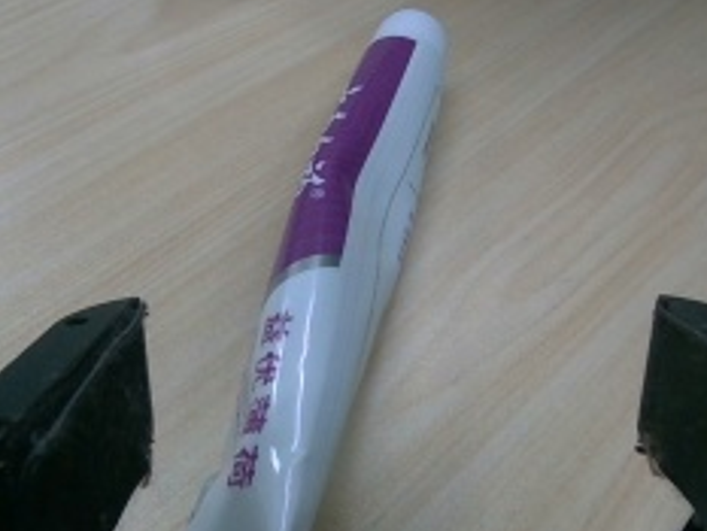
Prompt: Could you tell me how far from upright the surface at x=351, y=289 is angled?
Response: around 36 deg

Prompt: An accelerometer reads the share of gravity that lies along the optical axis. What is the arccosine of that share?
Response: around 40 deg

